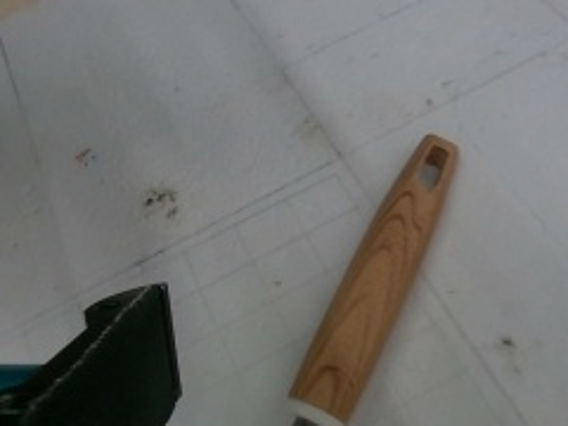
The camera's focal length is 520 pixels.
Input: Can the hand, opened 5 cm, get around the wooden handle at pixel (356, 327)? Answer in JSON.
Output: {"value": true}
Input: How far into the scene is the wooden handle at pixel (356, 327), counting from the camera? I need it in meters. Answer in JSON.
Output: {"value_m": 0.168}
